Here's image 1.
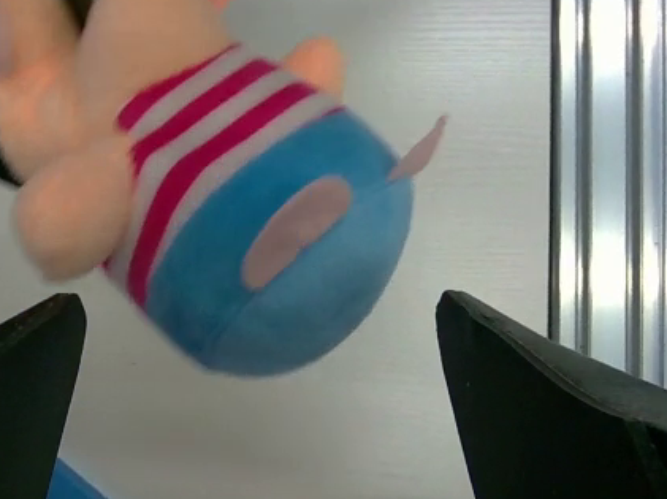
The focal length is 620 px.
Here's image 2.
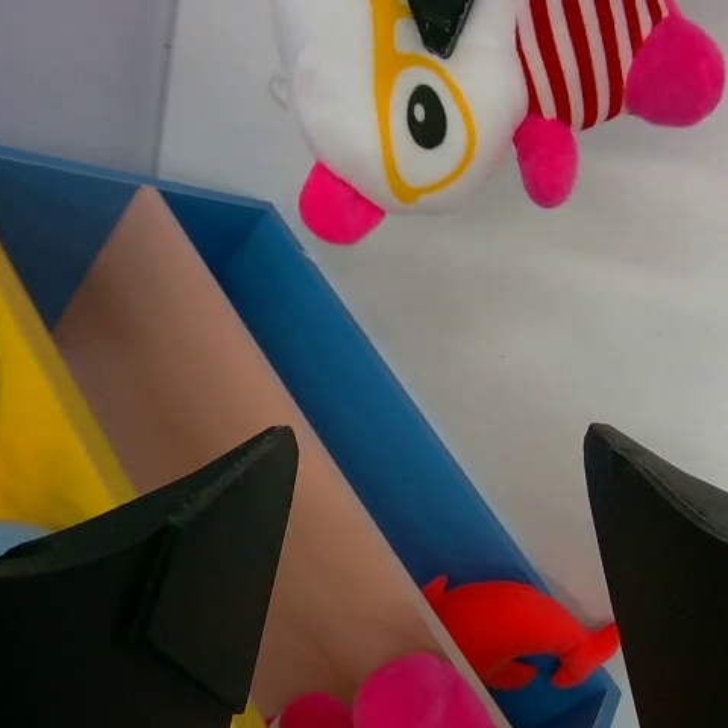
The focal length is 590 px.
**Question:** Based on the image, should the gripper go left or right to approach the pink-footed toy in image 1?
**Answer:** left

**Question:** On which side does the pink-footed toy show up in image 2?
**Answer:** right

